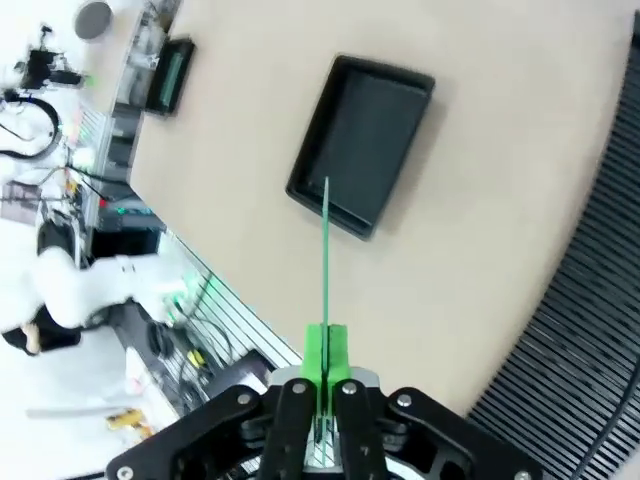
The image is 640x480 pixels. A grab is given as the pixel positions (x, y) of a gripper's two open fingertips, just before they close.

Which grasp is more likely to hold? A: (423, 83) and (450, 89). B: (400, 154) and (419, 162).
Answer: B

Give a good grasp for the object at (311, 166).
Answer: [[401, 138], [430, 151]]

